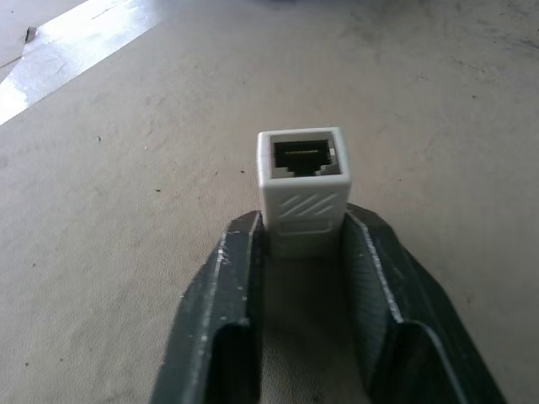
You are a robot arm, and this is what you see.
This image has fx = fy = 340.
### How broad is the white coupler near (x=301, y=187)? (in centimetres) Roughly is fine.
Around 2 centimetres

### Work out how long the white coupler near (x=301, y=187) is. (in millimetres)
Around 35 millimetres

